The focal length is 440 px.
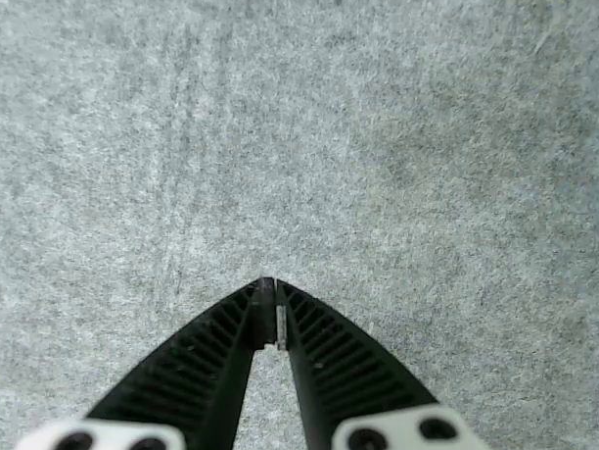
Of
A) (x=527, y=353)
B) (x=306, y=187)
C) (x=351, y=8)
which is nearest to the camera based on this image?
(x=351, y=8)

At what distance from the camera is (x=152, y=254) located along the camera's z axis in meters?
0.196

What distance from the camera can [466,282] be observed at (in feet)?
0.666

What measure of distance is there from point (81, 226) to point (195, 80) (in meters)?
0.080

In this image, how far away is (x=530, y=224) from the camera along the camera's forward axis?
19.4 centimetres

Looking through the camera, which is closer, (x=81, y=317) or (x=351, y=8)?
(x=351, y=8)

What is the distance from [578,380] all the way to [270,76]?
0.204 metres

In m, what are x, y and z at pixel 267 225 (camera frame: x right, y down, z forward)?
(-0.014, 0.000, 0.193)

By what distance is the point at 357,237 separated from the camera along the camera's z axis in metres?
0.195

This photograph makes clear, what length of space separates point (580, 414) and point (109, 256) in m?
0.241

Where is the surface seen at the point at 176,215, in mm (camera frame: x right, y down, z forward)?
(-53, -4, 190)

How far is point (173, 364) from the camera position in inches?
3.69

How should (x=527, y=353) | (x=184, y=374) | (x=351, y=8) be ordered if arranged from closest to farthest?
(x=184, y=374) < (x=351, y=8) < (x=527, y=353)

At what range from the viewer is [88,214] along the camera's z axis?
7.46 inches

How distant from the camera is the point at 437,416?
7.7 centimetres

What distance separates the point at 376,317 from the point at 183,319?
90 millimetres

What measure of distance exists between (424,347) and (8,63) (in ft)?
0.700

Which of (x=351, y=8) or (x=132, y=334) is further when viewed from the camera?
(x=132, y=334)

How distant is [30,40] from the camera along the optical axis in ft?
0.544

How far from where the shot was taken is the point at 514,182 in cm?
18.7

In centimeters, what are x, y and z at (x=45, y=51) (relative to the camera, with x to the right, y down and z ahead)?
(-9.6, -6.6, 16.7)

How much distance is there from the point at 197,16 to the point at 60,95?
0.205 feet

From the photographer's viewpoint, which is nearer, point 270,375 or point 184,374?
point 184,374
